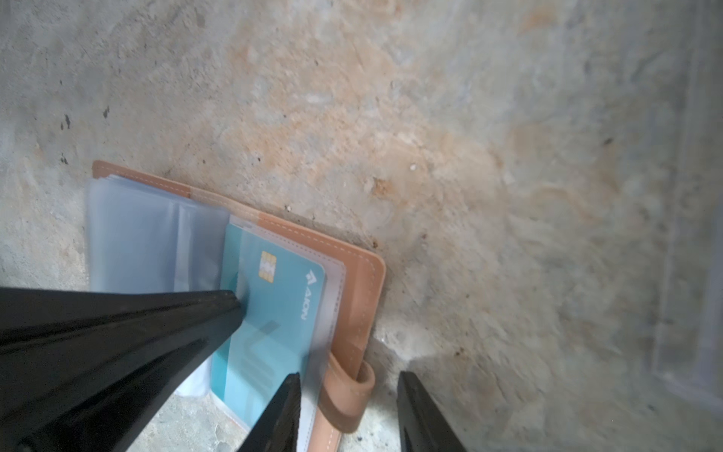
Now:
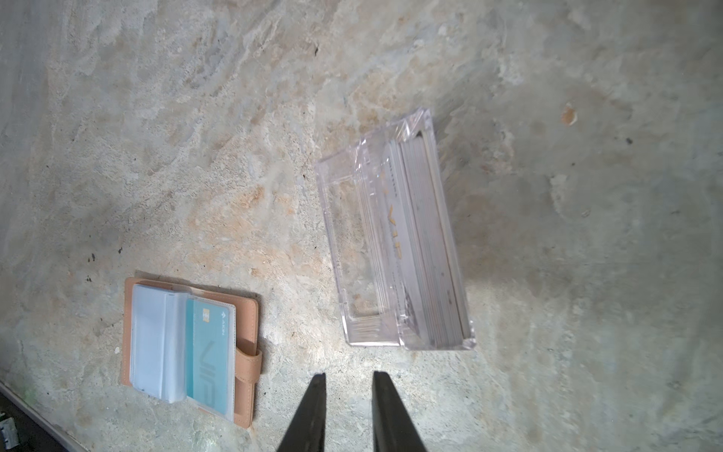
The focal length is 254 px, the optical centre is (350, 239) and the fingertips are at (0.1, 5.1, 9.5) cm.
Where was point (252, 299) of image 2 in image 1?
[371, 256]
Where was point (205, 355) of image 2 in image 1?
[255, 341]
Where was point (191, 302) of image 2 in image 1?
[236, 232]
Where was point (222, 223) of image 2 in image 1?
[310, 59]
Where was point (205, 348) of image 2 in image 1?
[258, 330]
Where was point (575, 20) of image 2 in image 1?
out of view
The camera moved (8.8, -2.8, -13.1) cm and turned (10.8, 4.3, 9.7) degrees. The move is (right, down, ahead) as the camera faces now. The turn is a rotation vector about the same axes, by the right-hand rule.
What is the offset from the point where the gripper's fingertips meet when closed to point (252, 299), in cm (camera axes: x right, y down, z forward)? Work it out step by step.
In image 1: (371, 256)
Lens distortion: small
Corrected for the turn = (371, 256) rotated by (-10.8, -4.3, -9.7) degrees = (359, 303)
Shift in x = 359 − 252 = 107 px
Pixels from centre = 359 − 350 = 9 px
Depth = (focal length × move right − pixels from centre × move ahead) / shift = (254 × 8.8 − 9 × (-13.1)) / 107 = (2235.2 − (-117.9)) / 107 = 2353.1 / 107 = 22.0 cm
Right of the camera ≈ -8.5 cm
Down from the camera ≈ 4.9 cm
Offset = (right, down, depth) − fingertips = (-8.5, 4.9, 22.0) − (0.1, 5.1, 9.5) = (-8.6, -0.2, 12.5) cm
Would closing now pinch that exact spot? no
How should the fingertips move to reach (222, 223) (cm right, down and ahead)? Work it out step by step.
In image 1: (310, 59)
Lens distortion: small
Corrected for the turn = (310, 59) rotated by (-10.8, -4.3, -9.7) degrees = (272, 130)
Shift in y = 130 − 223 = -93 px
Pixels from centre = 130 − 239 = -109 px
Depth = (focal length × move down − pixels from centre × move ahead) / shift = (254 × (-2.8) − (-109) × (-13.1)) / (-93) = (-711.2 − 1427.9) / (-93) = -2139.1 / (-93) = 23.0 cm
Right of the camera = (x − centre x) × depth / focal length = (222 − 350) × 23.0 / 254 = -11.6 cm
Down from the camera = (y − centre y) × depth / focal length = (223 − 239) × 23.0 / 254 = -1.4 cm
Offset = (right, down, depth) − fingertips = (-11.6, -1.4, 23.0) − (0.1, 5.1, 9.5) = (-11.7, -6.5, 13.5) cm
Would closing now pinch that exact spot? no
